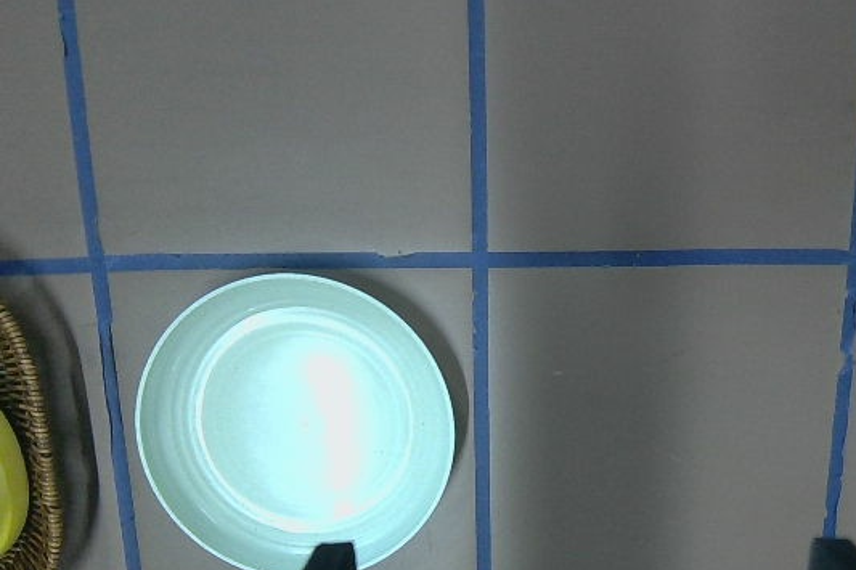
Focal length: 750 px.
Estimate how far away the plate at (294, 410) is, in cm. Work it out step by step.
True size ≈ 19.8 cm
Opposite edges: (138, 447), (449, 401)
Size in the image = √((449 - 138)² + (447 - 401)²) = 314 px
Depth = focal length × true size / size in the image = 750 × 19.8 / 314 = 47.3 cm
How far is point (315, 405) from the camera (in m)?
0.49
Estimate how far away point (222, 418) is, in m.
0.49
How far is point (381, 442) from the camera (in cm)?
49.3
